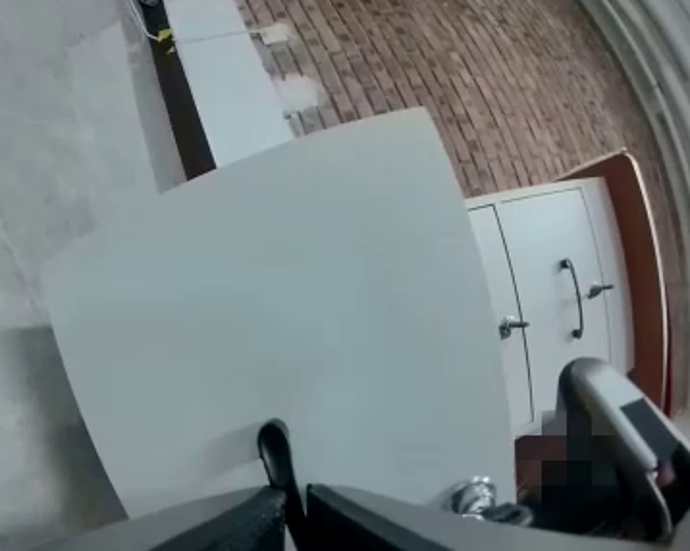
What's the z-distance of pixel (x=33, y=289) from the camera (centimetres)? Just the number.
13.9
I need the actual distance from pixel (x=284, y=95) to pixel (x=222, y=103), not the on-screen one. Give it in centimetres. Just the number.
20.3
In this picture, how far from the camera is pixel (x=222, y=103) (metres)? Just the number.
0.842
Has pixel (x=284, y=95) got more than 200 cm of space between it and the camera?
No
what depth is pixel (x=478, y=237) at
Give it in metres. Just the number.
0.359
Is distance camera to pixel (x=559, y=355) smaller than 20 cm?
No
